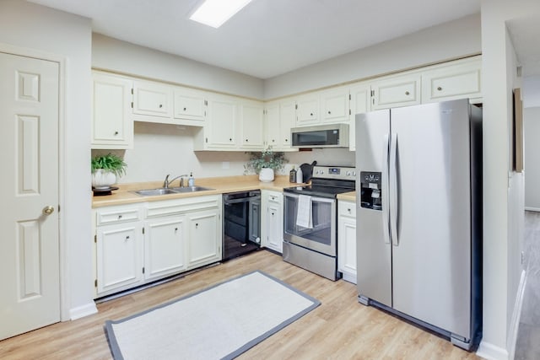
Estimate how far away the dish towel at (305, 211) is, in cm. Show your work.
Opposite edges: (304, 195), (304, 228)
Real span ≈ 37.8 cm
Apparent span = 228 - 195 = 33 px
Focal length ≈ 280 px
Distance from the camera = focal length · real span / apparent span = 280 · 37.8 / 33 = 320.7 cm
